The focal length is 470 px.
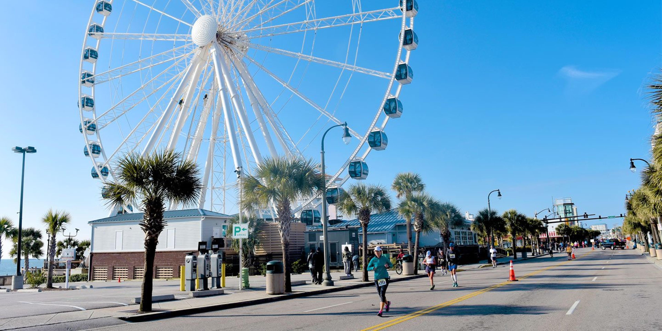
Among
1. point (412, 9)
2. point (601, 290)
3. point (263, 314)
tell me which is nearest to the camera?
point (263, 314)

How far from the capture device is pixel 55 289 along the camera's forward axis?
2566 centimetres

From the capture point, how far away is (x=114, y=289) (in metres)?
24.4

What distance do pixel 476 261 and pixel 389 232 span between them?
9.83m

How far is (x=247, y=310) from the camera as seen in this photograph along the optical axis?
14.6m

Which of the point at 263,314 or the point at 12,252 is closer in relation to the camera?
the point at 263,314

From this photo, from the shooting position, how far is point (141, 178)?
14000mm

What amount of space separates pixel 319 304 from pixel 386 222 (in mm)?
41319

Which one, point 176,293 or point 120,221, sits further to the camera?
point 120,221

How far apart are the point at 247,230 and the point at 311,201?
9721 mm

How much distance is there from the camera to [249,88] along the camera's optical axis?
31375 mm

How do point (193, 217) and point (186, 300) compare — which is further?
point (193, 217)

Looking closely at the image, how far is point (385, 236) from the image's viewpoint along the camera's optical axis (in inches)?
2117

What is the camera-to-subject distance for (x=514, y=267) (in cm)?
3516

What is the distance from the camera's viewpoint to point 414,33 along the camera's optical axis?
2883cm

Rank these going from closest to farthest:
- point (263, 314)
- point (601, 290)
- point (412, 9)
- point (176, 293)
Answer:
point (263, 314) < point (601, 290) < point (176, 293) < point (412, 9)

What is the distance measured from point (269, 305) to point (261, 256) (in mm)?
19942

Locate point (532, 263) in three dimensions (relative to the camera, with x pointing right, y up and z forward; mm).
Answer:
(17402, -8474, 40719)

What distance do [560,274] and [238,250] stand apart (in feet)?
67.9

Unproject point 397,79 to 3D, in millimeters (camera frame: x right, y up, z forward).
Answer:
(4123, 5323, 29094)

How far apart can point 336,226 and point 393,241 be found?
22.5ft

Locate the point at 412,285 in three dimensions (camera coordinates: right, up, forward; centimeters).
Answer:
(385, -568, 2233)

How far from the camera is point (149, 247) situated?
13.9 m
